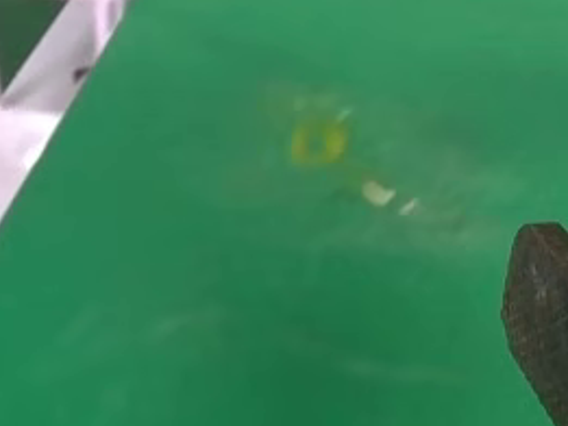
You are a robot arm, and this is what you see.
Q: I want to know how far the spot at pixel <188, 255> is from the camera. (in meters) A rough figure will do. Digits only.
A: 0.49
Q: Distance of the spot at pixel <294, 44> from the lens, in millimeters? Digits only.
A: 661
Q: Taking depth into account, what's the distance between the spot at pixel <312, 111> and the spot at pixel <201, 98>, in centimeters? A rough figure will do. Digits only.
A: 7
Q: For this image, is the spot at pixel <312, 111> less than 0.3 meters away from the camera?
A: no
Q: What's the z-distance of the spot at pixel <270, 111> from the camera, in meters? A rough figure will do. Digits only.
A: 0.60
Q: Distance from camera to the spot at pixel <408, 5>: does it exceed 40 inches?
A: no
